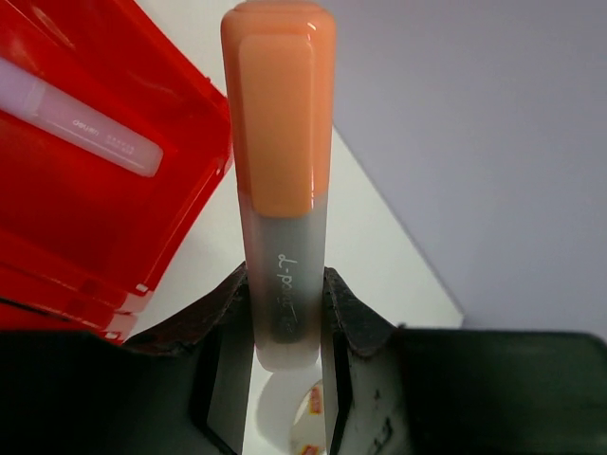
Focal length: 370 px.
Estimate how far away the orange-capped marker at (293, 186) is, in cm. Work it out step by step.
Real span ~ 2.4 cm
Endpoints: (237, 186), (328, 186)
Span in the image = 328 - 237 = 91 px
Depth = focal length * real span / span in the image = 370 * 2.4 / 91 = 9.8 cm
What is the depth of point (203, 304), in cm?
9.9
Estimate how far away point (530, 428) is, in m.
0.029
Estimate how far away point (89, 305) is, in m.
0.160
